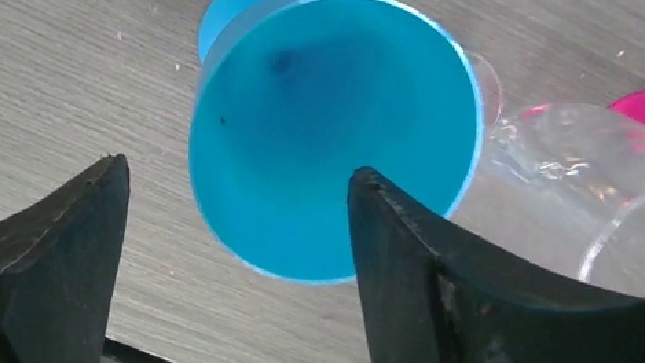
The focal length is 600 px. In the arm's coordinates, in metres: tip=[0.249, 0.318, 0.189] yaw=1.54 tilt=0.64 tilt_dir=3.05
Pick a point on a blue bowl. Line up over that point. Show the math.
Blue bowl: at (366, 99)
Where the gripper would land: (225, 58)
Error right in the image ≈ 0.049 m
Error up in the image ≈ 0.004 m
Image right, in the arm's axes = (cos(yaw), sin(yaw)) = (cos(1.54), sin(1.54)) = (0.031, 1.000)
Image up, in the arm's axes = (-sin(yaw), cos(yaw)) = (-1.000, 0.031)
Move = error right × image right + error up × image up = 0.049 × (0.031, 1.000) + 0.004 × (-1.000, 0.031) = (-0.002, 0.049) m
Target = tip + move = (0.249, 0.318) + (-0.002, 0.049) = (0.247, 0.367) m
Length of the move = √((-0.002)² + 0.049²) = 0.049 m
Lined up to begin with (within 0.02 m)? 0.049 ≥ 0.02, so no
